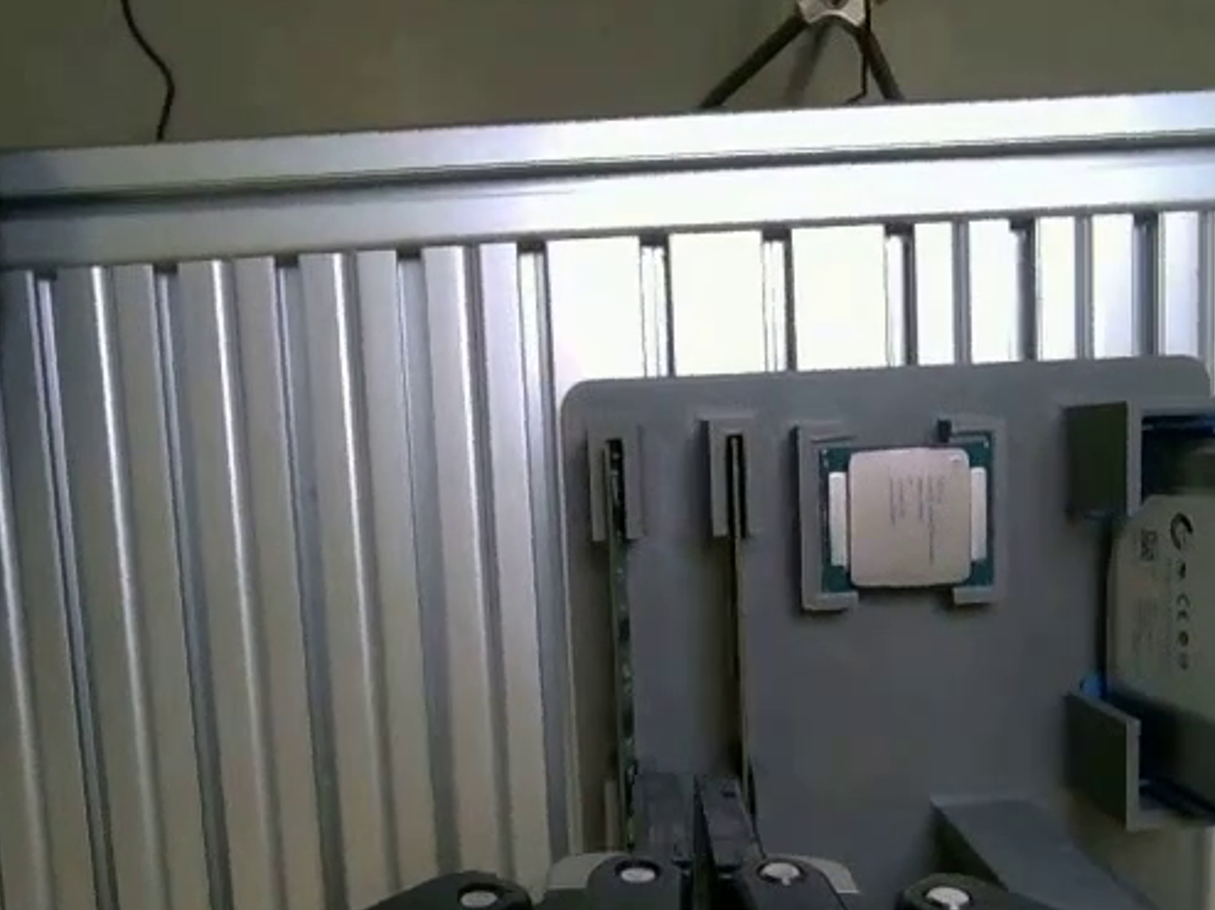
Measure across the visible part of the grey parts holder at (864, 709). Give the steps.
Actual span ~ 17.2 cm
Edges: (575, 643), (1098, 622)
Span in the image = sqrt((1098 - 575)**2 + (643 - 622)**2) = 523 px
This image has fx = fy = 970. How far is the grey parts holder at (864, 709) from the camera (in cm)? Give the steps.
Depth = focal length * actual span / span in the image = 970 * 17.2 / 523 = 31.9 cm
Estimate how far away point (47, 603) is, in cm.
32.8
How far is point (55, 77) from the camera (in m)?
1.116
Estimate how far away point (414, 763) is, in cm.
33.0
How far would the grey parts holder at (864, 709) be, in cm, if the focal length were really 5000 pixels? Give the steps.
Depth = focal length * actual span / span in the image = 5000 * 17.2 / 523 = 164.4 cm
